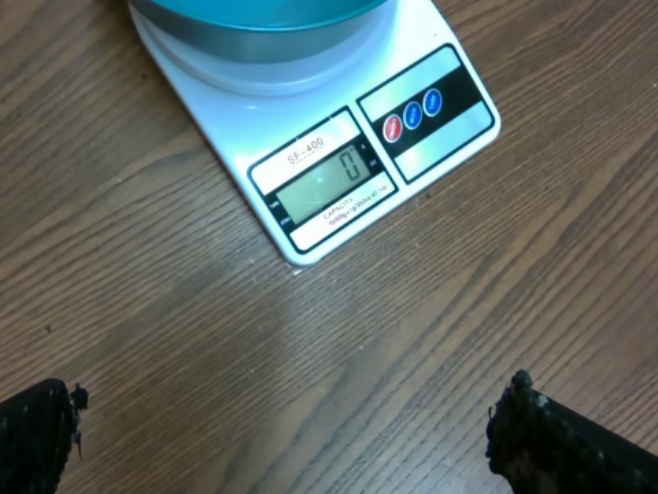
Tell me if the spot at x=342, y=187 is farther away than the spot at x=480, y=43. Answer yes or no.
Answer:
no
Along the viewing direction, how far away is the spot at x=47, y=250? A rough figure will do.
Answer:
23cm
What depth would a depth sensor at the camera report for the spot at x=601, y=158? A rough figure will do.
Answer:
30cm
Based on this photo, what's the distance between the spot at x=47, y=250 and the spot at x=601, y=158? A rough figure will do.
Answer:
34cm
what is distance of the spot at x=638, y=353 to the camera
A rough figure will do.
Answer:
29cm
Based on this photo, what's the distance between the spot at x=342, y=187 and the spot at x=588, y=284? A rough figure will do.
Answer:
17cm
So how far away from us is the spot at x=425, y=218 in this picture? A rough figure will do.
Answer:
27cm
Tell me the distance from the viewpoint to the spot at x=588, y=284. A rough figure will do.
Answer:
29cm
